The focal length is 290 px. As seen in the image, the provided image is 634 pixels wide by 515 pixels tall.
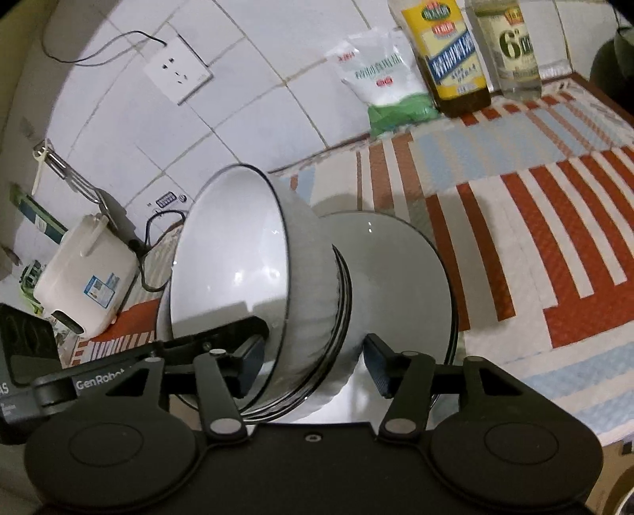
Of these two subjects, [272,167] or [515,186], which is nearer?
[515,186]

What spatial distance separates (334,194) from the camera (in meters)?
0.355

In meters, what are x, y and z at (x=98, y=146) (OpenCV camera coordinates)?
(-0.446, -0.266, 0.452)

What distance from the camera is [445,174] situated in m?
0.271

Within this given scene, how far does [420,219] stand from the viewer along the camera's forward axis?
257mm

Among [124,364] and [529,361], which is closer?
[124,364]

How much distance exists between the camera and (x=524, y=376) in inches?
5.45

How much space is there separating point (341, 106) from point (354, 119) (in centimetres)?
2.9

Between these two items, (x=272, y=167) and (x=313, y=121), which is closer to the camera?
(x=313, y=121)

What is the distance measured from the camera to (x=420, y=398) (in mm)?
67

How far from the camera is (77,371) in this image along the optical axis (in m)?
0.095

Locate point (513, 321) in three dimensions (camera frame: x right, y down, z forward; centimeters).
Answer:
(13.3, 3.1, 16.1)

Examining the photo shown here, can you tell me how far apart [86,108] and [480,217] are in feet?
2.166

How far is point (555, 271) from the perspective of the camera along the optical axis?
0.158 meters

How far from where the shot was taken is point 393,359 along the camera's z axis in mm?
97

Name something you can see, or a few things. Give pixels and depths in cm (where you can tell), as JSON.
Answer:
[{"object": "white appliance", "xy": [87, 277], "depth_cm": 50.0}, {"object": "plate", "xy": [400, 277]}]

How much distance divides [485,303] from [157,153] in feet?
1.874

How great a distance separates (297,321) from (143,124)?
52.4 centimetres
